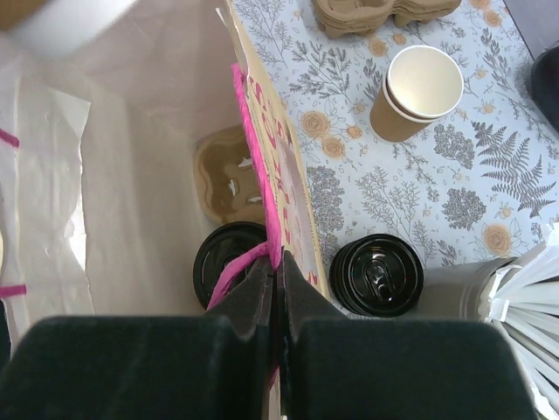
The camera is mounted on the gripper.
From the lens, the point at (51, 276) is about 0.182 m away.
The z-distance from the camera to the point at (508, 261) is 0.286 m.
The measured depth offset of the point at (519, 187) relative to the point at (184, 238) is 0.146 m.
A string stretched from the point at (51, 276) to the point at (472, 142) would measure 0.516 m.
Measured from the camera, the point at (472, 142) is 0.484 m away.
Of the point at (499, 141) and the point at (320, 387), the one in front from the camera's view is the point at (320, 387).
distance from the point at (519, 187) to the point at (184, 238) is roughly 0.454 m
